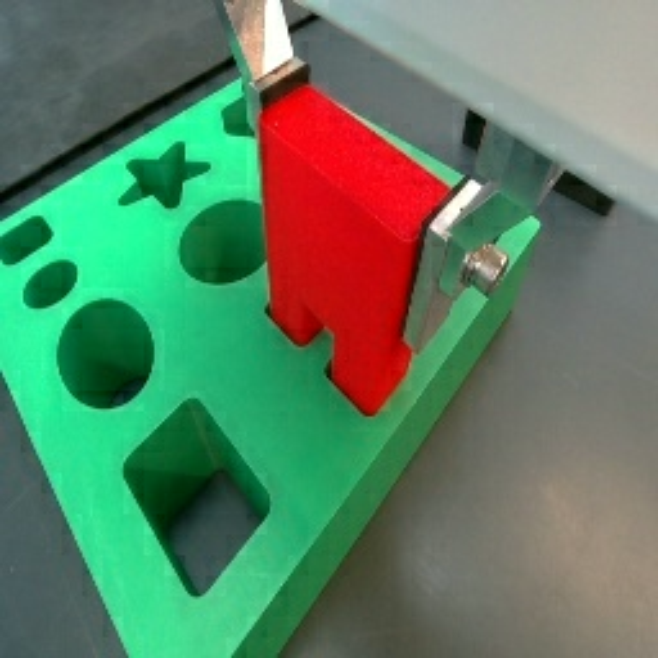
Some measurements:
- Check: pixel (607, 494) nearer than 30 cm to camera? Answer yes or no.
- yes
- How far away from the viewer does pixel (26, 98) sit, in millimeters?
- 340 mm
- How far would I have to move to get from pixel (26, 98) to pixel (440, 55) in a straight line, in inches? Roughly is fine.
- 16 in
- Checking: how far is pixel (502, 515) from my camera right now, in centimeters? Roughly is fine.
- 19 cm
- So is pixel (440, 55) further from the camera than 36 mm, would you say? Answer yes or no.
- yes
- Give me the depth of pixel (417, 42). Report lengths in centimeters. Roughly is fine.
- 7 cm
